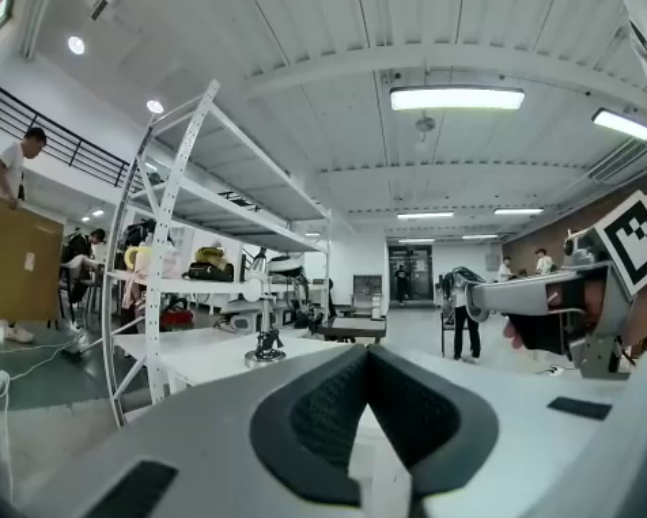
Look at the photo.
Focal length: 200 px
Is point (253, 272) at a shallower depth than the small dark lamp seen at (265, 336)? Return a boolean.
True
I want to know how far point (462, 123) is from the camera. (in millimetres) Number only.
1701
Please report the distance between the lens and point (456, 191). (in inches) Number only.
130.4
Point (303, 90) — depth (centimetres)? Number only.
165.6
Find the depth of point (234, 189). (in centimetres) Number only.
178.4
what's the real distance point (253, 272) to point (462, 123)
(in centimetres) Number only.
261.8
